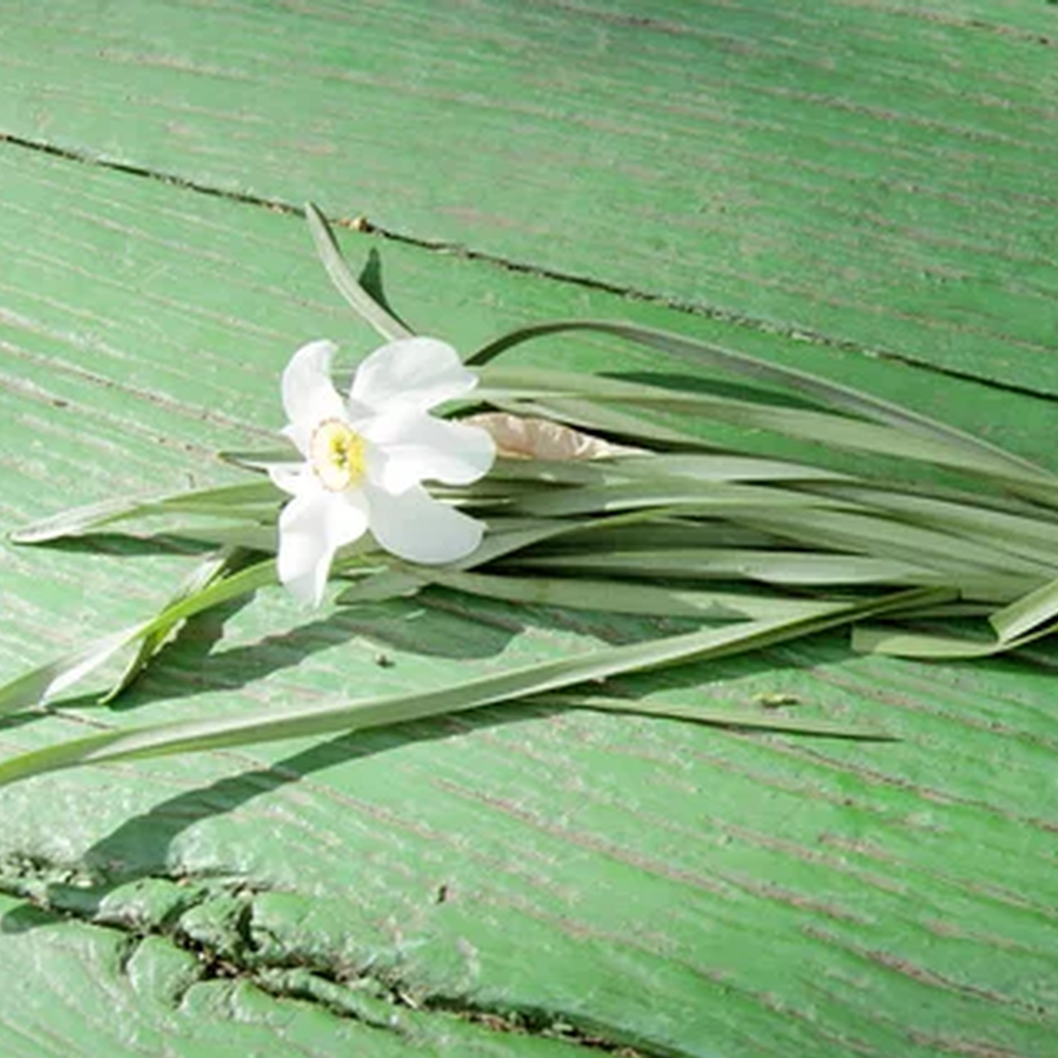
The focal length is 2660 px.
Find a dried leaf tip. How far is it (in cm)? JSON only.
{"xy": [543, 440], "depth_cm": 56.2}
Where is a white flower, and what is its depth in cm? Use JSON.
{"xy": [374, 460], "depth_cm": 53.3}
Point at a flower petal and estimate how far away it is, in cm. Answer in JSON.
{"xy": [407, 377], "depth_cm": 53.6}
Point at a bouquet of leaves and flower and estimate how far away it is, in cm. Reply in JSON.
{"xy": [846, 557], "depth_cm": 54.6}
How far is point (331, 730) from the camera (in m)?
0.539
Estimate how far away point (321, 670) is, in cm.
55.6
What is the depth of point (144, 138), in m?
0.639
